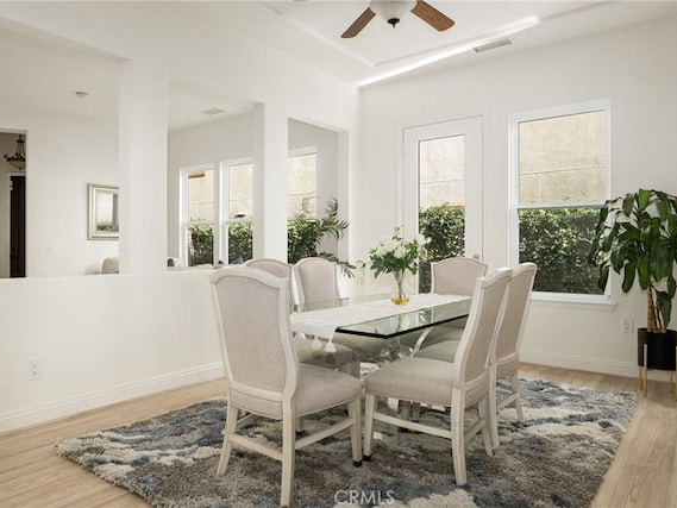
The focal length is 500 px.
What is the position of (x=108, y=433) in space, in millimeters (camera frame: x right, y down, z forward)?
(-1323, 1035, 2844)

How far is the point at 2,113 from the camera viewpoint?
19.6 feet

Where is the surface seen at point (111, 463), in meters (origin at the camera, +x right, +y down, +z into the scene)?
(-1.13, 1.04, 2.45)

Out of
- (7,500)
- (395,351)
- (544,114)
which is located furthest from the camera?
(544,114)

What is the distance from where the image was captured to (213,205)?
7.37 metres

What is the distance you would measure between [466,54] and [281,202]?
2.33 meters

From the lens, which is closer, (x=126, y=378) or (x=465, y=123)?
(x=126, y=378)

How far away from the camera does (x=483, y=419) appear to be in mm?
2625

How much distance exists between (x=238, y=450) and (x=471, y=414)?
155 cm

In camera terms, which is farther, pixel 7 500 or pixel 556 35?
pixel 556 35

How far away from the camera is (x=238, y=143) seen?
7.07m

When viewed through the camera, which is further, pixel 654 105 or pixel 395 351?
pixel 654 105

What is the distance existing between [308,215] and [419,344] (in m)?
3.28

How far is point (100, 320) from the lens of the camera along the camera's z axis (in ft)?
11.2

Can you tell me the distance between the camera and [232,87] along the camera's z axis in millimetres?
4318

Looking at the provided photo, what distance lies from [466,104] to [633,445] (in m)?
3.58

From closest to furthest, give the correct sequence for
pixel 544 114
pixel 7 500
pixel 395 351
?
pixel 7 500 < pixel 395 351 < pixel 544 114

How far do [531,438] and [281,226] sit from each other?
9.41 feet

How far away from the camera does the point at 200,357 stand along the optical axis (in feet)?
13.5

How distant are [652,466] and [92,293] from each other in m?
3.45

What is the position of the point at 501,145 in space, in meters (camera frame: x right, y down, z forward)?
(1.62, -1.08, 5.03)

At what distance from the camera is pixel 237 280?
7.07 ft

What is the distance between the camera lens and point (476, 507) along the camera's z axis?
6.85 feet
